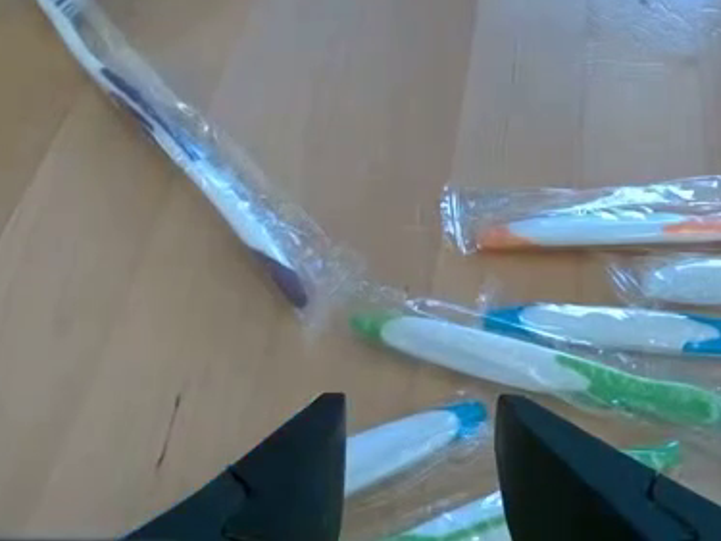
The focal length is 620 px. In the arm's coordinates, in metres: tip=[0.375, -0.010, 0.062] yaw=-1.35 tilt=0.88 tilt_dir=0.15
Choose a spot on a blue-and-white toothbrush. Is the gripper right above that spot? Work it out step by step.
Blue-and-white toothbrush: pixel (554, 324)
Going straight down, the gripper lands at: (380, 506)
Offset right in the image ≈ 0.053 m
Offset up in the image ≈ 0.054 m
Image right, in the arm's axes = (cos(yaw), sin(yaw)) = (cos(-1.35), sin(-1.35)) = (0.219, -0.976)
Image up, in the arm's axes = (-sin(yaw), cos(yaw)) = (0.976, 0.219)
Move = offset right × image right + offset up × image up = 0.053 × (0.219, -0.976) + 0.054 × (0.976, 0.219) = (0.064, -0.040) m
Target = tip + move = (0.375, -0.010) + (0.064, -0.040) = (0.439, -0.050) m
Distance to move = √(0.064² + (-0.040)²) = 0.075 m
Lined up (within 0.02 m)? 0.075 ≥ 0.02, so no
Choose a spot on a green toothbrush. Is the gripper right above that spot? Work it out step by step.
Green toothbrush: pixel (464, 536)
Going straight down, the gripper lands at: (380, 506)
Offset right in the image ≈ 0.021 m
Offset up in the image ≈ -0.009 m
Image right, in the arm's axes = (cos(yaw), sin(yaw)) = (cos(-1.35), sin(-1.35)) = (0.219, -0.976)
Image up, in the arm's axes = (-sin(yaw), cos(yaw)) = (0.976, 0.219)
Move = offset right × image right + offset up × image up = 0.021 × (0.219, -0.976) + (-0.009) × (0.976, 0.219) = (-0.004, -0.022) m
Target = tip + move = (0.375, -0.010) + (-0.004, -0.022) = (0.371, -0.032) m
Distance to move = √((-0.004)² + (-0.022)²) = 0.022 m
Lined up (within 0.02 m)? 0.022 ≥ 0.02, so no
